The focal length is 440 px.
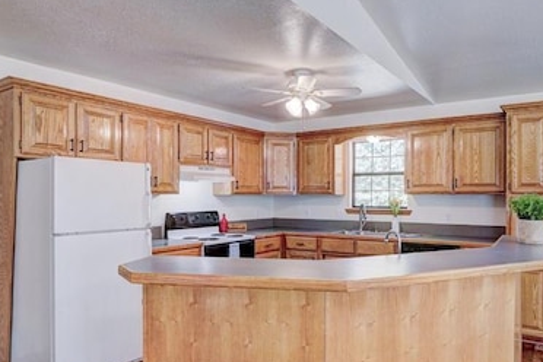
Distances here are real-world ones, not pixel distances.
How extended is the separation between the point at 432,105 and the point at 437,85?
889mm

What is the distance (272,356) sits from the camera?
1816 millimetres

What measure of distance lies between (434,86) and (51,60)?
3428mm

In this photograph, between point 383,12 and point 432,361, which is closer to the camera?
point 432,361

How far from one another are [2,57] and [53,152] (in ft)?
2.72

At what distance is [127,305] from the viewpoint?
345 centimetres

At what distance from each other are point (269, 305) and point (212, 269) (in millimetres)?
299

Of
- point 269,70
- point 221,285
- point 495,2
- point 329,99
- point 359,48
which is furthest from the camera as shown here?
point 329,99

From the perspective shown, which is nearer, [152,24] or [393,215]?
[152,24]

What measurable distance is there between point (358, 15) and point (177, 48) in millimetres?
1315

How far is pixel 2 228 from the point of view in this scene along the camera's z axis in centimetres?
344

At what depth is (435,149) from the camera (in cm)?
476

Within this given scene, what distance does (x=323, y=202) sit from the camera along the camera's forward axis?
5911 millimetres

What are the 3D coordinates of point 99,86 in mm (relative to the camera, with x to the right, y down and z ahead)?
(-1580, -865, 4237)

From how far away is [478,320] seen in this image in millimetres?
2132

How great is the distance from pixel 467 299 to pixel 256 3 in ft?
6.26

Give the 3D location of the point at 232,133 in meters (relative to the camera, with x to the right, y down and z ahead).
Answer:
(-0.44, -0.55, 5.26)

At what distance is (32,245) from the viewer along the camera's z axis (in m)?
3.24

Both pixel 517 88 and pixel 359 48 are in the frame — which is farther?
pixel 517 88

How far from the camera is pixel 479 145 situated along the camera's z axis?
4474 mm

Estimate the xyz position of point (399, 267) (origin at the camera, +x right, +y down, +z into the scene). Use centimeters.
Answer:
(58, 39, 190)

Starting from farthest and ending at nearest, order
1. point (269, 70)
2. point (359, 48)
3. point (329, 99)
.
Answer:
point (329, 99) → point (269, 70) → point (359, 48)

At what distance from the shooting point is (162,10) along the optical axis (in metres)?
2.60
